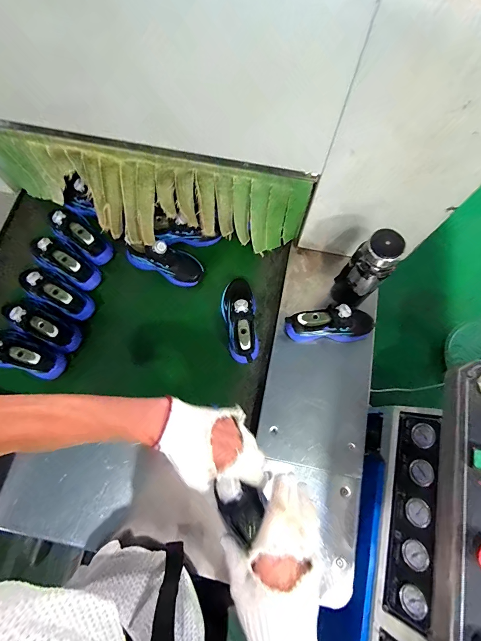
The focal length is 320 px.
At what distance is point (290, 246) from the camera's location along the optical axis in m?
0.848

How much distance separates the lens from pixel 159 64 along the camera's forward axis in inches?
21.35

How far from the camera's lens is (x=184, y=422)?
1.350 ft

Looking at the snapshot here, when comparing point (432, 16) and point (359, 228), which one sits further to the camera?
point (359, 228)

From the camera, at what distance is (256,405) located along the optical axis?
28.89 inches

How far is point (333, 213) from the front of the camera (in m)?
0.701

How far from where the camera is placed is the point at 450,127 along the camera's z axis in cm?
46.8

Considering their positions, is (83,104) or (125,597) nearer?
(125,597)

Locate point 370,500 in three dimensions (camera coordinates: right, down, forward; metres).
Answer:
(0.318, 0.441, 0.778)

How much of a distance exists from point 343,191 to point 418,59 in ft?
0.826

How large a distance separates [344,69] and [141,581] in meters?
0.791

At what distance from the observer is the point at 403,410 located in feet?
2.584

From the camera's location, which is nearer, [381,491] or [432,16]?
[432,16]

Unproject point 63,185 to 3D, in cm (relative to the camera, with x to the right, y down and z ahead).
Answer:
(-44.7, -34.1, 80.5)

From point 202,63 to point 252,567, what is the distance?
0.705m

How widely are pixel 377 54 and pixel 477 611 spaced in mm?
716

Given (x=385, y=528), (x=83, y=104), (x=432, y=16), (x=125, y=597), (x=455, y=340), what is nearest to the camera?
(x=432, y=16)

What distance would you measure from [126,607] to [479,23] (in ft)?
2.739

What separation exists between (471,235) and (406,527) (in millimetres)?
1588

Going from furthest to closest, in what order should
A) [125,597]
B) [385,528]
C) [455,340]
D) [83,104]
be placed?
[455,340] → [385,528] → [83,104] → [125,597]

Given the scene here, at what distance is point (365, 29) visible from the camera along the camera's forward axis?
0.383m

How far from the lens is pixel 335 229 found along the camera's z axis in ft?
2.459

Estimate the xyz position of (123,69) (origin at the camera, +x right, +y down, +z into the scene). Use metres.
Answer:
(-0.208, -0.447, 0.567)
